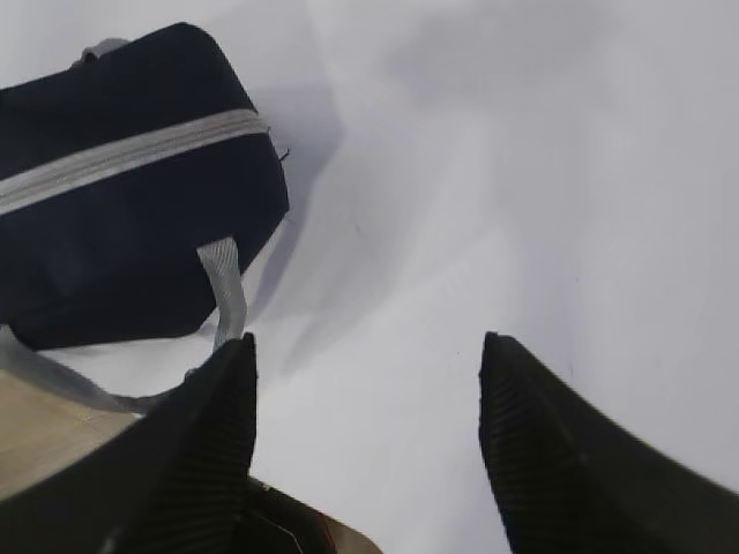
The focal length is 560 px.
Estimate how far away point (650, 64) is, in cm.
50.7
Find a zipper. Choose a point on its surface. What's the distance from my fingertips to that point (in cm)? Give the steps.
Where the fingertips would meet: pixel (366, 374), depth ≈ 12.1 cm
Zipper: pixel (77, 170), depth ≈ 27.2 cm
Forward = object depth − fingertip depth = 27.2 − 12.1 = 15.1 cm
Right of the fingertips ≈ -13.9 cm
Down from the fingertips ≈ -6.6 cm
Straight-line distance = √(forward² + right² + down²) = √(15.1² + (-13.9)² + (-6.6)²) = 21.6 cm
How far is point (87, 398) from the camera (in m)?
0.33
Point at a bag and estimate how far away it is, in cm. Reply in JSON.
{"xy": [144, 193], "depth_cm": 28.1}
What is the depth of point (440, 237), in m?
0.47
